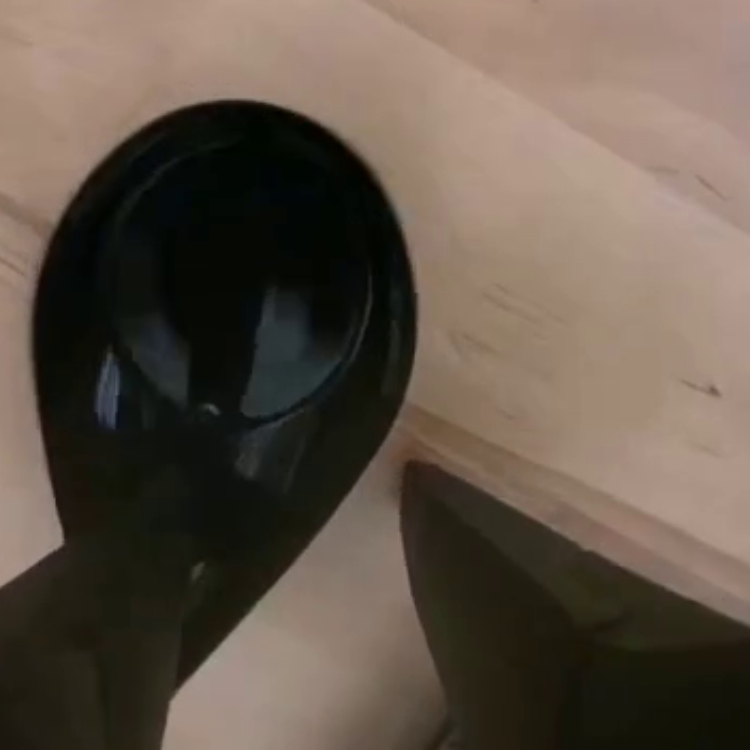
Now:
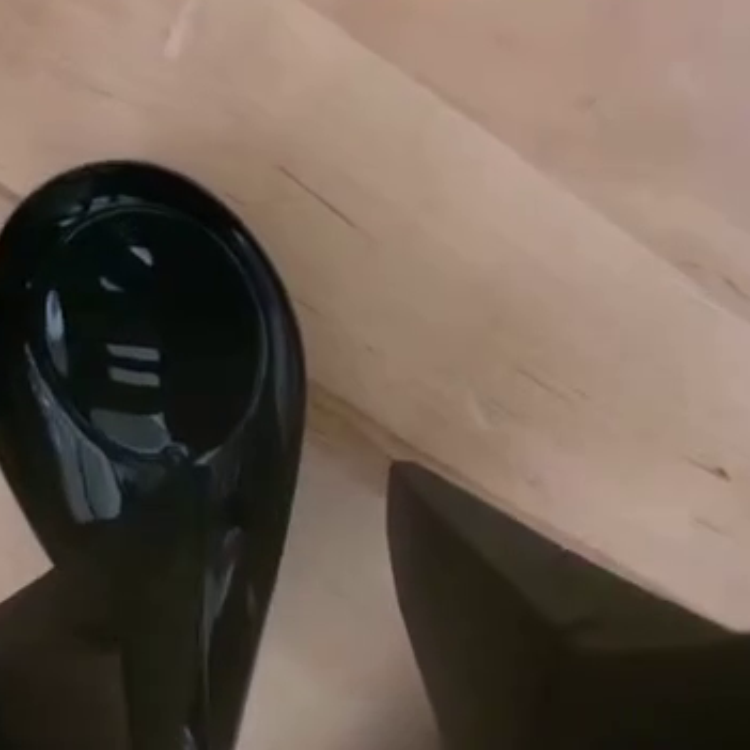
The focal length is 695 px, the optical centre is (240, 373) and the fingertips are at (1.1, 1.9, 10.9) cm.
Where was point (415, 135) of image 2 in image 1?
[351, 51]
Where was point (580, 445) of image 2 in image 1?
[560, 373]
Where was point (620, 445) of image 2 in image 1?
[603, 370]
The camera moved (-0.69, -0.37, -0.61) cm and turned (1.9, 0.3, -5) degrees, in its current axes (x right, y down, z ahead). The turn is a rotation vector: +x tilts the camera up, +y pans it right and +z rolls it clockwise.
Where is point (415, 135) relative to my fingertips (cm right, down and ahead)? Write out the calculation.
Match in image 1: (351, 51)
Lens distortion: small
Corrected for the turn = (351, 51) rotated by (-1.9, -0.3, 5) degrees = (372, 89)
Disparity in y = 89 - 135 = -46 px
Pixels from centre = 89 - 373 = -284 px
Depth = (focal length × move down - pixels from centre × move ahead) / disparity = (695 × (-0.37) - (-284) × (-0.61)) / (-46) = (-257.15 - 173.24) / (-46) = -430.39 / (-46) = 9.4 cm
Right of the camera = (x - centre x) × depth / focal length = (415 - 240) × 9.4 / 695 = 2.4 cm
Down from the camera = (y - centre y) × depth / focal length = (135 - 373) × 9.4 / 695 = -3.2 cm
From the fingertips = (right, down, depth) - fingertips = (2.4, -3.2, 9.4) - (1.1, 1.9, 10.9) = (1.3, -5.1, -1.5) cm
Between the fingers? no
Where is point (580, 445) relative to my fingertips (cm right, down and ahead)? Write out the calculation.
Match in image 1: (560, 373)
Lens distortion: small
Corrected for the turn = (560, 373) rotated by (-1.9, -0.3, 5) degrees = (554, 424)
Disparity in x = 554 - 580 = -26 px
Pixels from centre = 554 - 240 = 314 px
Depth = (focal length × move right - pixels from centre × move ahead) / disparity = (695 × (-0.69) - 314 × (-0.61)) / (-26) = (-479.55 - (-191.54)) / (-26) = -288.01 / (-26) = 11.1 cm
Right of the camera = (x - centre x) × depth / focal length = (580 - 240) × 11.1 / 695 = 5.4 cm
Down from the camera = (y - centre y) × depth / focal length = (445 - 373) × 11.1 / 695 = 1.1 cm
From the fingertips = (right, down, depth) - fingertips = (5.4, 1.1, 11.1) - (1.1, 1.9, 10.9) = (4.3, -0.8, 0.2) cm
Between the fingers? maybe
